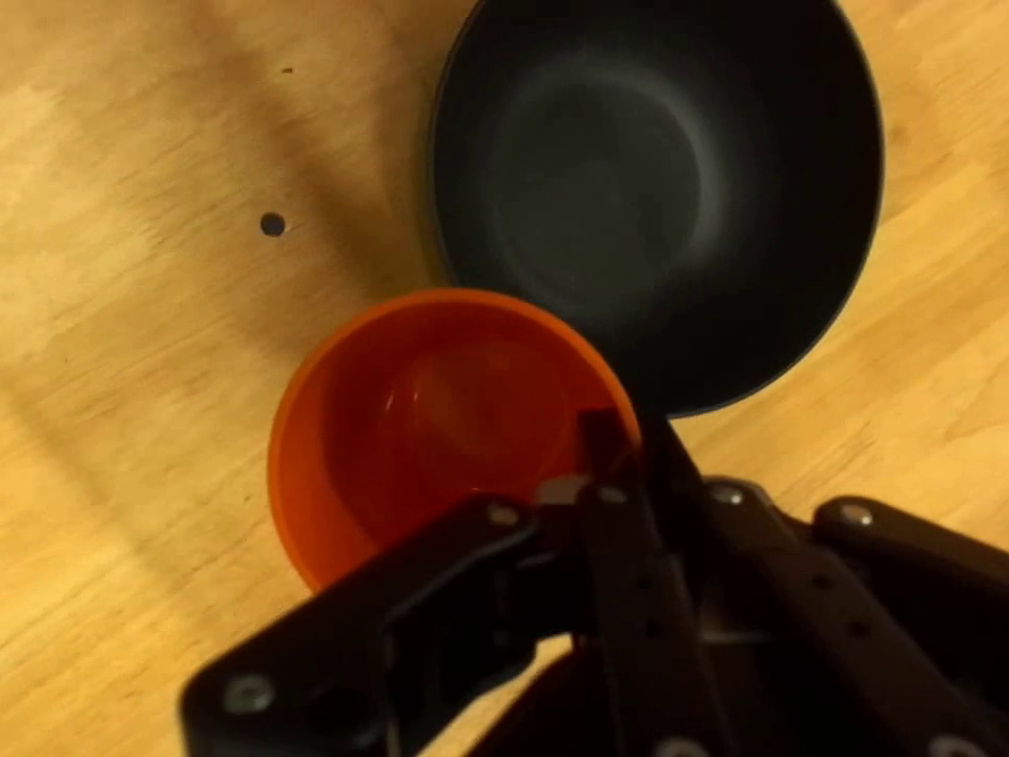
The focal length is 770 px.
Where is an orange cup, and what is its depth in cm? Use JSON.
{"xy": [436, 401], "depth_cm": 21.0}
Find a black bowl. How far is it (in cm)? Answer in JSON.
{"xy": [656, 150], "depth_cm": 32.5}
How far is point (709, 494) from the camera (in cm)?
12.9
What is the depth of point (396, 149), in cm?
30.6
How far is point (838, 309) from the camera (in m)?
0.287
